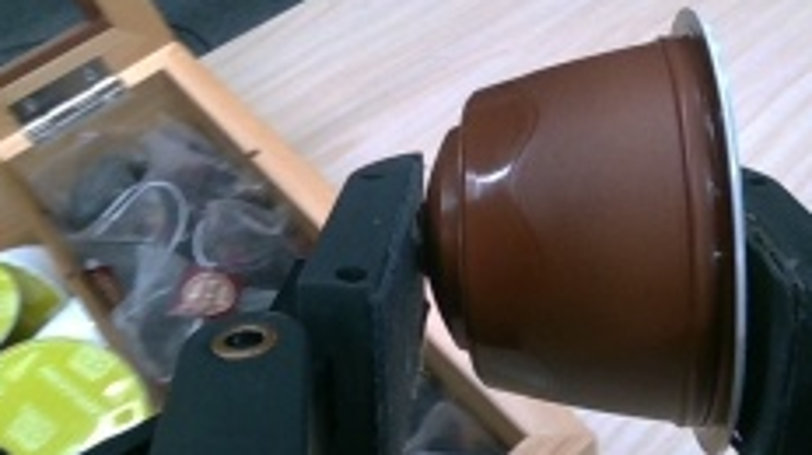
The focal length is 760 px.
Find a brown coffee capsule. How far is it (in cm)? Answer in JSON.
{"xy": [593, 225], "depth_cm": 8.4}
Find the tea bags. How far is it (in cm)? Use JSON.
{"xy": [162, 225], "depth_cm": 26.3}
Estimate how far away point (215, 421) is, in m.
0.060
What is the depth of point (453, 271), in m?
0.090
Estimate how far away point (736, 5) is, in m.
0.398
